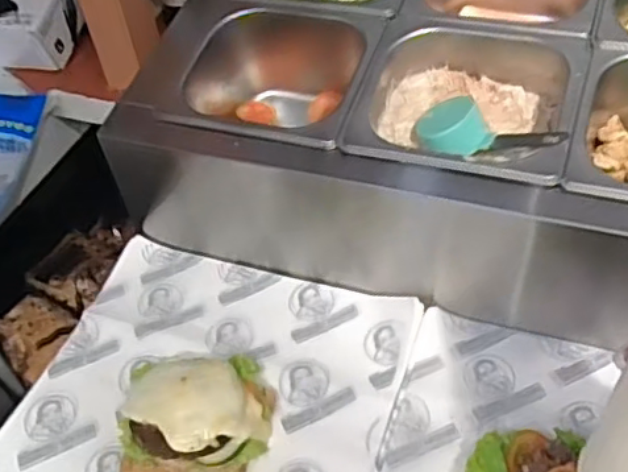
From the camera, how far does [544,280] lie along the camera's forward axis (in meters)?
0.657

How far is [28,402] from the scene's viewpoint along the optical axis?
0.632m

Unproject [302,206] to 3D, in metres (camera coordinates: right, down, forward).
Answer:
(-0.012, -0.030, 0.754)

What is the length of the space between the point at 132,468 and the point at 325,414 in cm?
15.6

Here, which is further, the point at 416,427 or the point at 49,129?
the point at 49,129

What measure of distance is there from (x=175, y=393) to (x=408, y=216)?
28.3cm

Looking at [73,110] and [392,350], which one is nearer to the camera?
[392,350]

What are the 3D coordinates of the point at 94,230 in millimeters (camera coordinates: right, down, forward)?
(-342, -9, 1160)

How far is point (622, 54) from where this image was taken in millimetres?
595

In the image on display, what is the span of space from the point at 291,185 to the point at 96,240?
490 mm

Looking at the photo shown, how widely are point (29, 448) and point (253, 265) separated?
0.250 m

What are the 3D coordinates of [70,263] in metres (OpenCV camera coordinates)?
(-0.364, 0.040, 1.114)

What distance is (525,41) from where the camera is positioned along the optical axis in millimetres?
634

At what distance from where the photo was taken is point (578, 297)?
64.0 cm

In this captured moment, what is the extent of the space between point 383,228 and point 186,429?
27.7cm

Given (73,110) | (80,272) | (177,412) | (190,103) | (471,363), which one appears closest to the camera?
(177,412)

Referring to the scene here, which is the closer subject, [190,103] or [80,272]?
[190,103]

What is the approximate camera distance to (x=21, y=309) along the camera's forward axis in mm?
1052

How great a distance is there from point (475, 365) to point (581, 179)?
0.178m

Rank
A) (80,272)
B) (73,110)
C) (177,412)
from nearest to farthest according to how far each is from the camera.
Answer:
(177,412) < (73,110) < (80,272)

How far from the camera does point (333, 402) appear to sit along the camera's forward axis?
60.4 centimetres

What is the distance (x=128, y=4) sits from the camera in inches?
29.40

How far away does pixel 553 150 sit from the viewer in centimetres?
55.5
